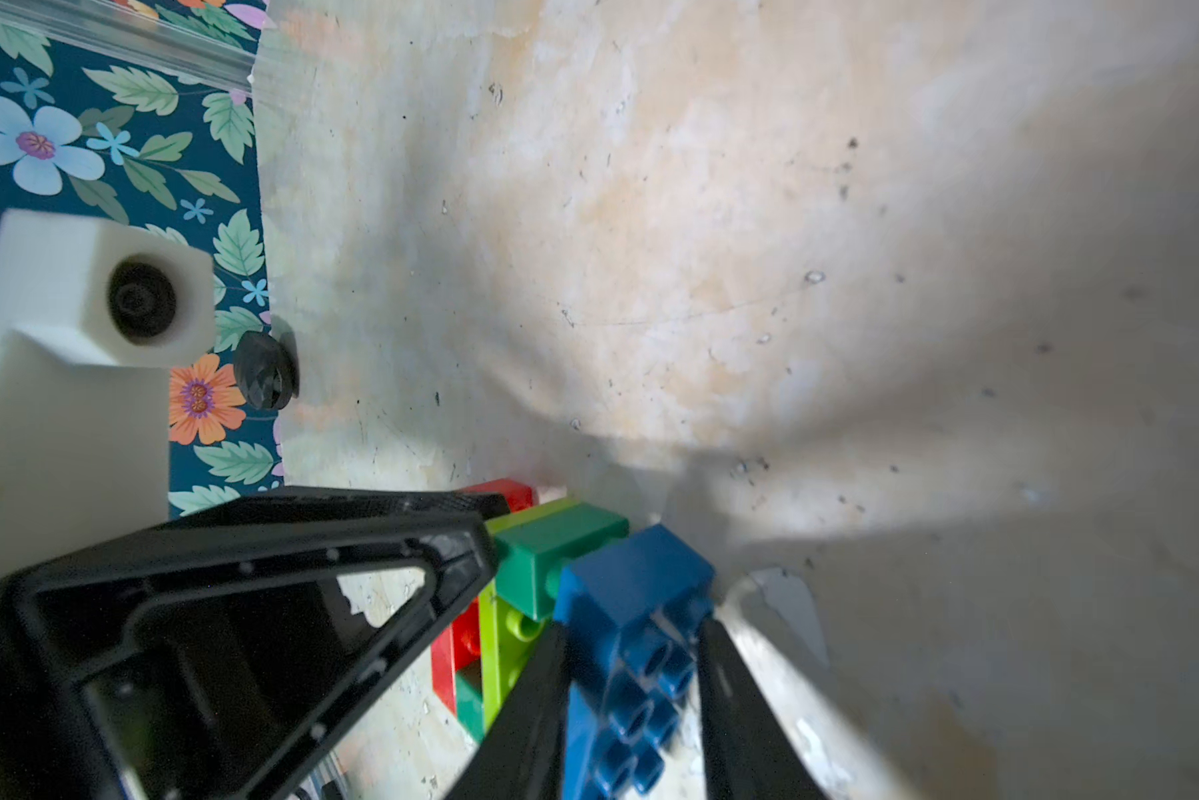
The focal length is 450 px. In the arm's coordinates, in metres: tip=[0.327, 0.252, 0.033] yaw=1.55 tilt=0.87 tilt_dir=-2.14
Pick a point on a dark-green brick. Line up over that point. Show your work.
Dark-green brick: at (557, 548)
Spot straight below the gripper: (625, 645)
Offset right in the image ≈ -0.023 m
Offset up in the image ≈ 0.014 m
Image right, in the arm's axes = (cos(yaw), sin(yaw)) = (cos(1.55), sin(1.55)) = (0.021, 1.000)
Image up, in the arm's axes = (-sin(yaw), cos(yaw)) = (-1.000, 0.021)
Move = offset right × image right + offset up × image up = -0.023 × (0.021, 1.000) + 0.014 × (-1.000, 0.021) = (-0.014, -0.023) m
Goal = tip + move = (0.327, 0.252) + (-0.014, -0.023) = (0.313, 0.229) m
Length of the move = √((-0.014)² + (-0.023)²) = 0.027 m
Lined up before the move (within 0.02 m)? 0.027 ≥ 0.02, so no
